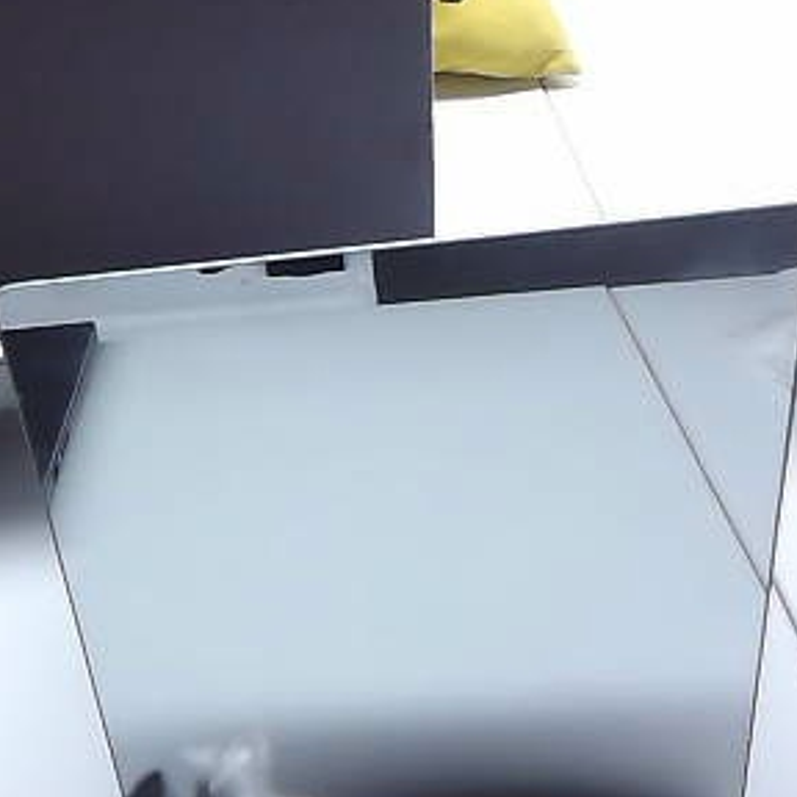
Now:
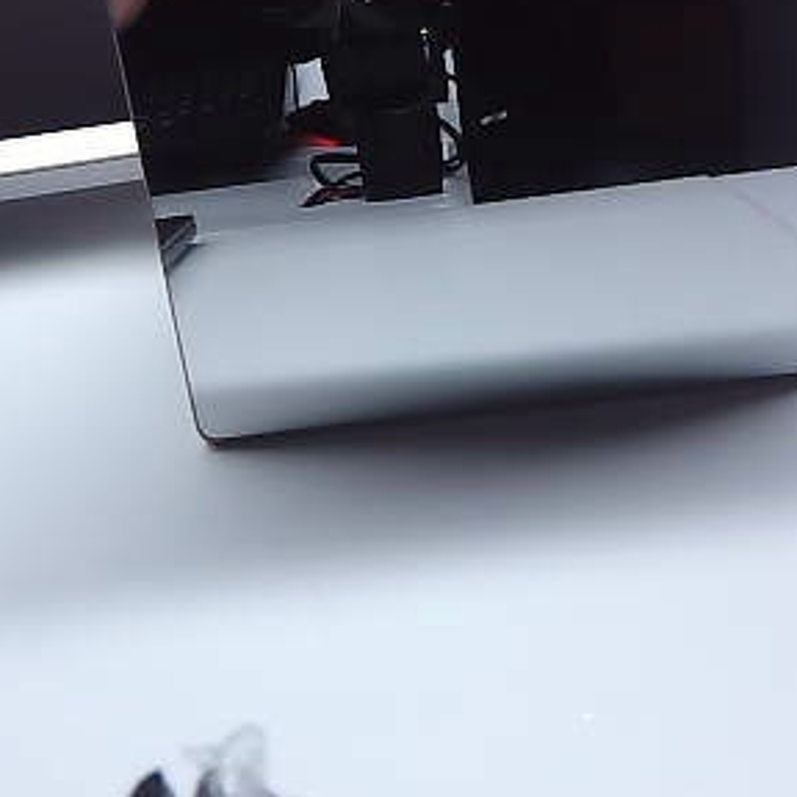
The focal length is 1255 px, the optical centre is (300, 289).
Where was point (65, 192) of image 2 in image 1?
out of view
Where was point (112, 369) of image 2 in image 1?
[46, 742]
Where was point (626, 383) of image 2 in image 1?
out of view
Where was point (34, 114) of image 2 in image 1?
out of view
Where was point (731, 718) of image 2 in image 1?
out of view
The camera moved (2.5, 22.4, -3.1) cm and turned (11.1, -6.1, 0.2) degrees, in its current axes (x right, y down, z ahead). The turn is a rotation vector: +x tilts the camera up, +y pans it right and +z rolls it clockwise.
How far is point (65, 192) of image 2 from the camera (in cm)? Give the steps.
In image 1: out of view, so can't triangulate
Depth ≈ 62.2 cm
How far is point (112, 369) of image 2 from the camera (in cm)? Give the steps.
In image 1: (46, 742)
Lens distortion: small
With the camera's turn undone = (46, 742) rotated by (-11.1, 6.1, -0.2) degrees = (168, 1032)
Shift in y = 1032 - 369 = 663 px
Pixels from centre = 1032 - 289 = 743 px
Depth = (focal length × move down - pixels from centre × move ahead) / shift = (1255 × 22.4 - 743 × (-3.1)) / 663 = (28112 - (-2303.3)) / 663 = 30415.3 / 663 = 45.9 cm
